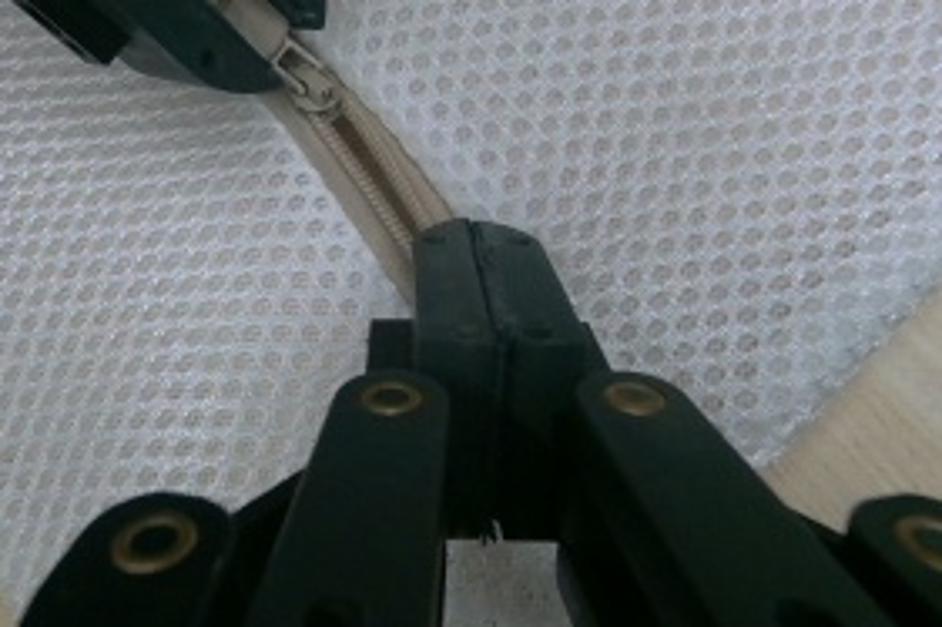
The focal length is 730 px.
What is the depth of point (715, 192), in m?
0.113
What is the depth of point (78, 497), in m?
0.114
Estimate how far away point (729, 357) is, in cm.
10.8
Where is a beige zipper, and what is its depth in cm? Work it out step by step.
Pixel: (370, 176)
Opposite edges: (296, 139), (356, 97)
Apparent size = √((356 - 296)² + (139 - 97)²) = 73 px
Physical size ≈ 1.2 cm
Distance from the camera = focal length × physical size / apparent size = 730 × 1.2 / 73 = 12.0 cm
